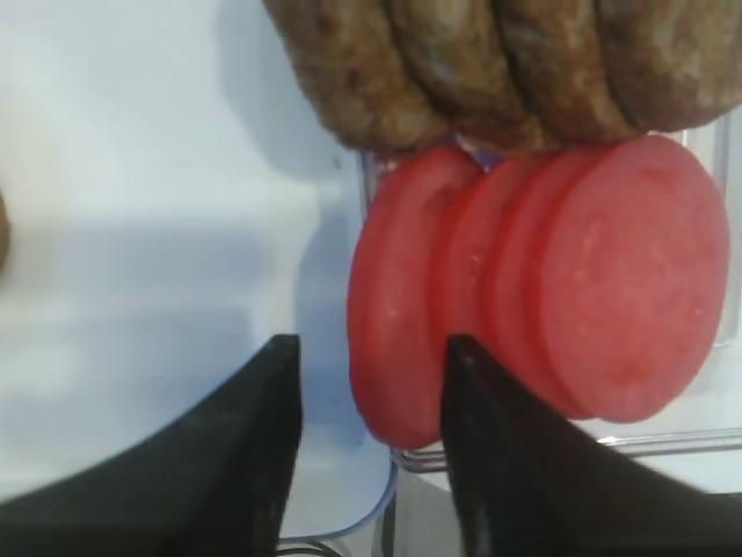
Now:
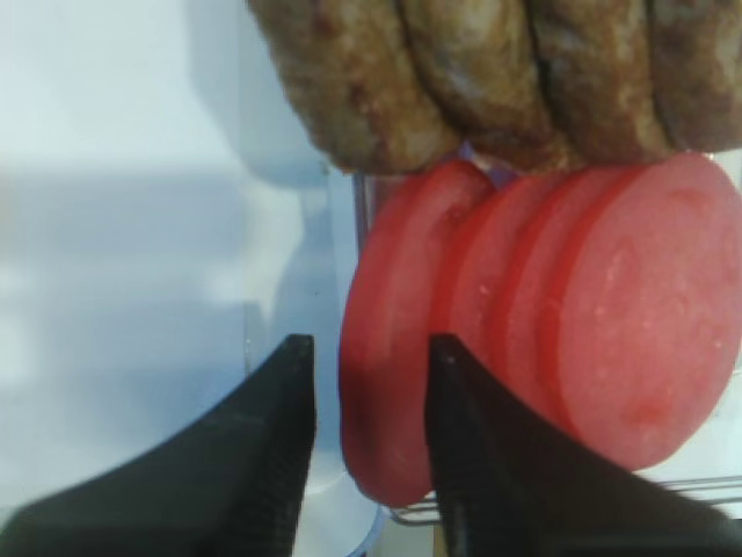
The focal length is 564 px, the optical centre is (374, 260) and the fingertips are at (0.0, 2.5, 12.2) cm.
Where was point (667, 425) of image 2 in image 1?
[651, 383]
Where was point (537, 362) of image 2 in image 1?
[524, 321]
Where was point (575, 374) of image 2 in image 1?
[558, 330]
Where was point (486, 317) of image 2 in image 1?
[477, 282]
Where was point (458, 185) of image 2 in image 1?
[450, 167]
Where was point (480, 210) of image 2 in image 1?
[470, 188]
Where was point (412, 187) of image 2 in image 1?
[406, 165]
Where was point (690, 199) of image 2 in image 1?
[660, 177]
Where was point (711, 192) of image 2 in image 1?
[680, 172]
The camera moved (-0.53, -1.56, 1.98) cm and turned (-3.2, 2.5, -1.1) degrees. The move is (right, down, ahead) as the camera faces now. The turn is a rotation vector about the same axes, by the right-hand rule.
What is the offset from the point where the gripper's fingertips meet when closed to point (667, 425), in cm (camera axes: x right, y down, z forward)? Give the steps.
Match in image 1: (651, 383)
Lens distortion: small
Without the rotation = (651, 383) rotated by (3.2, -2.5, 1.1) degrees = (616, 353)
Parallax in y = 353 - 425 = -72 px
Pixels from centre = 353 - 260 = 93 px
Depth = (focal length · move down - pixels from centre · move ahead) / parallax = (564 · (-1.56) - 93 · 1.98) / (-72) = (-879.84 - 184.14) / (-72) = -1063.98 / (-72) = 14.8 cm
Right of the camera ≈ 7.6 cm
Down from the camera ≈ 4.2 cm
Offset = (right, down, depth) - fingertips = (7.6, 4.2, 14.8) - (0.0, 2.5, 12.2) = (7.6, 1.7, 2.6) cm
If I closed now, would that point be between the fingertips? no
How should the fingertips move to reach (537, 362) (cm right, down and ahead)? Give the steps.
Match in image 1: (524, 321)
Lens distortion: small
Without the rotation = (524, 321) rotated by (3.2, -2.5, 1.1) degrees = (496, 291)
Parallax in y = 291 - 362 = -71 px
Pixels from centre = 291 - 260 = 31 px
Depth = (focal length · move down - pixels from centre · move ahead) / parallax = (564 · (-1.56) - 31 · 1.98) / (-71) = (-879.84 - 61.38) / (-71) = -941.22 / (-71) = 13.3 cm
Right of the camera = (x - centre x) · depth / focal length = (537 - 374) · 13.3 / 564 = 3.8 cm
Down from the camera = (y - centre y) · depth / focal length = (362 - 260) · 13.3 / 564 = 2.4 cm
Offset = (right, down, depth) - fingertips = (3.8, 2.4, 13.3) - (0.0, 2.5, 12.2) = (3.8, -0.1, 1.1) cm
If I closed now, would that point be between the fingertips? maybe
